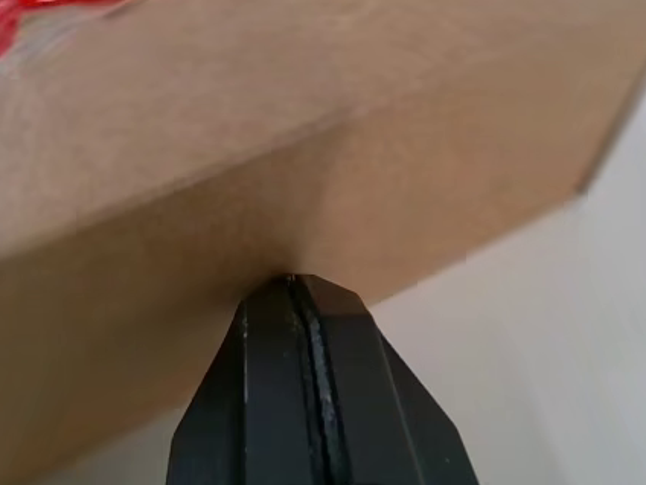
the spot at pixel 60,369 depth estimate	0.077 meters
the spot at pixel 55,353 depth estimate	0.074 meters
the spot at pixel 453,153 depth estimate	0.094 meters
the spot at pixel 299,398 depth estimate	0.064 meters
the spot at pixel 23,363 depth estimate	0.073 meters
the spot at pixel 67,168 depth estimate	0.068 meters
